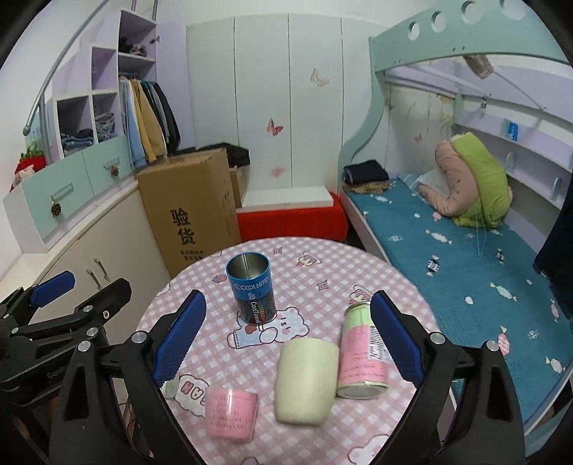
width across the blue tin at (247, 270):
5.9 cm
the pink cup distance from viewpoint:
18.6 cm
the cardboard box at (237, 173) observed depth:
141.3 cm
